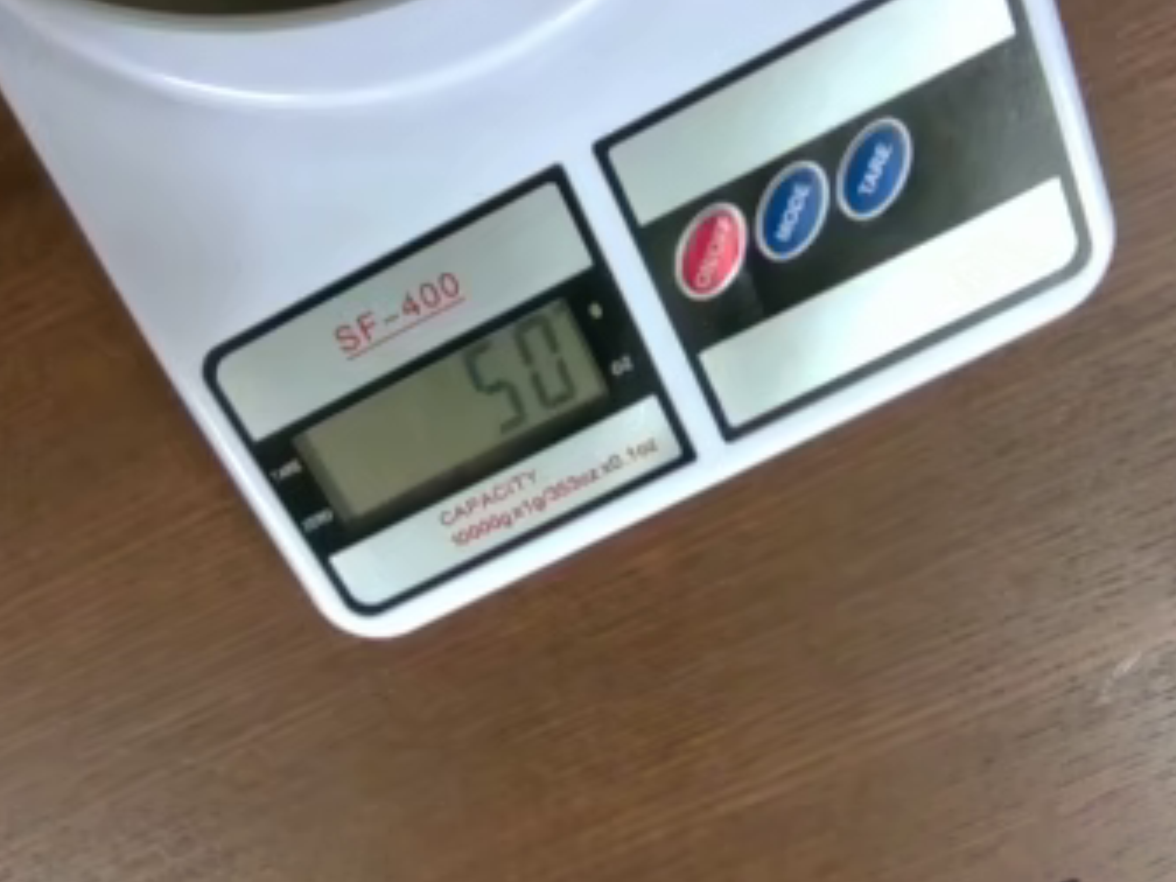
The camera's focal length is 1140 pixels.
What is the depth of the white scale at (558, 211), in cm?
19.0
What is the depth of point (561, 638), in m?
0.227
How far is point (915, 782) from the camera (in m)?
0.234
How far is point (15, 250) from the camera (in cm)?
20.8
